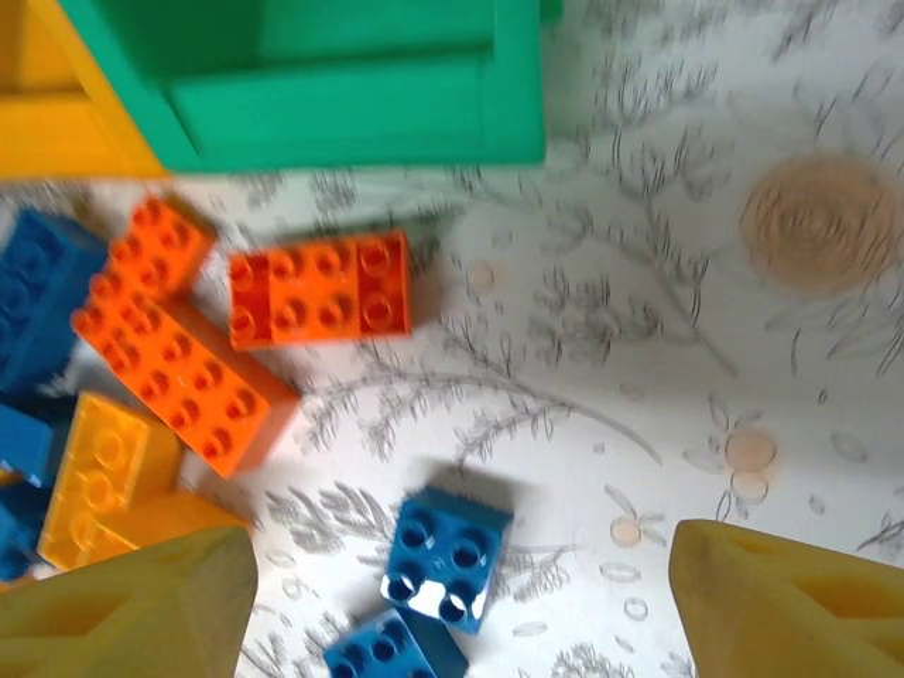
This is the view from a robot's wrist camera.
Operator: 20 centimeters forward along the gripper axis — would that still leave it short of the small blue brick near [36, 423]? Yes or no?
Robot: no
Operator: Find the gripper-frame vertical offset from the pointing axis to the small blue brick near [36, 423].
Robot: down by 3.6 centimeters
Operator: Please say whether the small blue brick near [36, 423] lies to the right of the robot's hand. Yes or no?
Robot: no
